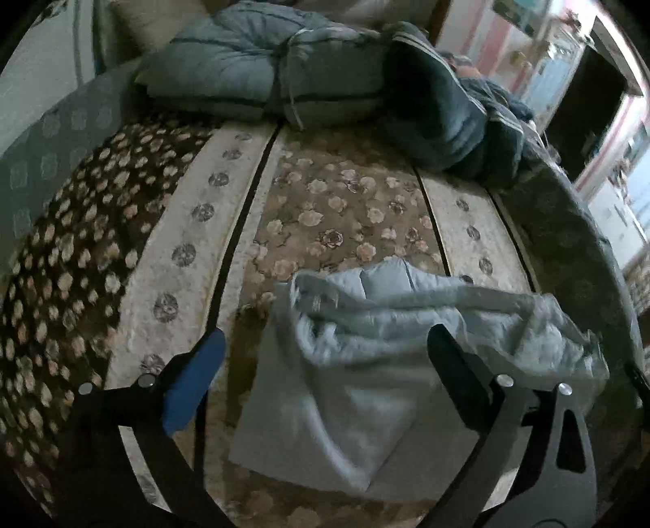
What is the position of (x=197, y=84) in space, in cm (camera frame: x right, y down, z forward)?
(-39.0, -53.8, 55.9)

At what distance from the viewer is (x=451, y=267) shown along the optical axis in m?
0.477

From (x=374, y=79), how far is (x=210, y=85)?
1.611 feet

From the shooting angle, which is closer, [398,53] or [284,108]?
[398,53]

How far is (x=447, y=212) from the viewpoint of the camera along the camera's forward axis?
1.925 ft

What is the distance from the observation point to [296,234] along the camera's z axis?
0.452 metres

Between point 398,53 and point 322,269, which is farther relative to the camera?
point 398,53

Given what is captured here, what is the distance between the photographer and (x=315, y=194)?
51.9cm

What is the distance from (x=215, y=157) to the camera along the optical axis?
1.786ft

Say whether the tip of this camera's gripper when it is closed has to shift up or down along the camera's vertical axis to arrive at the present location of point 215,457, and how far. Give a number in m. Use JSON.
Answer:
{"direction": "down", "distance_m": 0.222}

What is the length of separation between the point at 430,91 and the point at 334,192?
1.313 feet

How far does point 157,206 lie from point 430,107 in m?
0.704

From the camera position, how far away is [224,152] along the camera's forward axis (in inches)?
22.11

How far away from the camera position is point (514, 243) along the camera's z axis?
566mm

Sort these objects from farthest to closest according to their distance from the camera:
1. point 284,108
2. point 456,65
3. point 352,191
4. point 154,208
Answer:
point 456,65 → point 284,108 → point 352,191 → point 154,208

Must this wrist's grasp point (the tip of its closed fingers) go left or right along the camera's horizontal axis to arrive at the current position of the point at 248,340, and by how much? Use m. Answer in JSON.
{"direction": "left", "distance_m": 0.107}

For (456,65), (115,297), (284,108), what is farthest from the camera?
(456,65)

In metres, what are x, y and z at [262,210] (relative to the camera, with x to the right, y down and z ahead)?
(-0.120, -0.096, 0.473)

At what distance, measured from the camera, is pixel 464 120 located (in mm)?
557

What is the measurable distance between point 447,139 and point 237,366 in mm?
713

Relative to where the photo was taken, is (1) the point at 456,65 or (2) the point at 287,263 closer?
(2) the point at 287,263

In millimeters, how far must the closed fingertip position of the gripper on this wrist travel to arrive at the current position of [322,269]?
284

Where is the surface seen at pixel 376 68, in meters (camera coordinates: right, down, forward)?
(0.151, -0.554, 0.561)

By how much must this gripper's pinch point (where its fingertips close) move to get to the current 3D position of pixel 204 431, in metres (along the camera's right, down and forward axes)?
(-0.157, 0.191, 0.116)

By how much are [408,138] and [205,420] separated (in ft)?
2.545

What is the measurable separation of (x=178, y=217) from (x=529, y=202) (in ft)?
3.172

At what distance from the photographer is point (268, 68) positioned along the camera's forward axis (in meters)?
0.588
